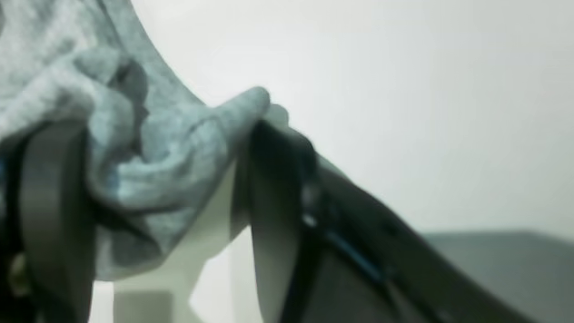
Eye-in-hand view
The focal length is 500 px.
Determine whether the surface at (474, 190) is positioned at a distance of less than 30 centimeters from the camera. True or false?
true
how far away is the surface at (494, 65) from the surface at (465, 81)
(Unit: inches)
approx. 0.3 inches
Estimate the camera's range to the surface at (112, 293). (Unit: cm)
approx. 14.3 centimeters
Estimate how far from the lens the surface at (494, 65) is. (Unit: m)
approx. 0.129 meters
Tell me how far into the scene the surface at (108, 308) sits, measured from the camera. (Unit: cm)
approx. 14.3 centimeters
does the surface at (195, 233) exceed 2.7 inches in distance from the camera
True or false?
true
